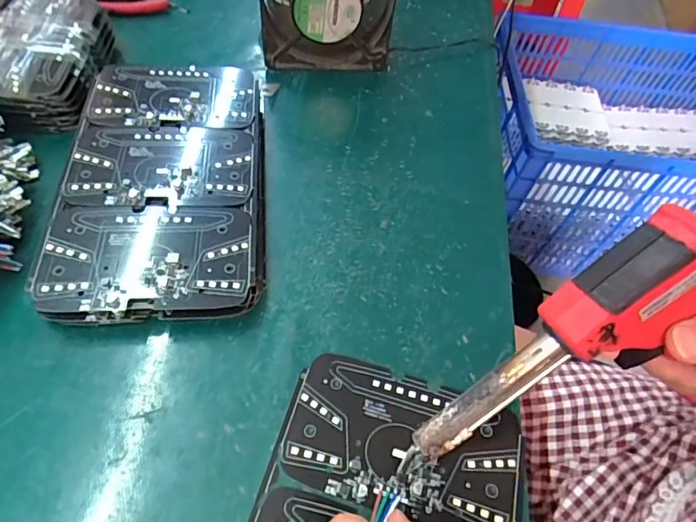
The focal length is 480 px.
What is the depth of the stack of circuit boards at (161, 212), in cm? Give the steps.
Edges: (143, 65), (143, 321)
True size ≈ 19.4 cm
Apparent size = 321 - 65 = 256 px
Distance from the camera = focal length · true size / apparent size = 480 · 19.4 / 256 = 36.4 cm
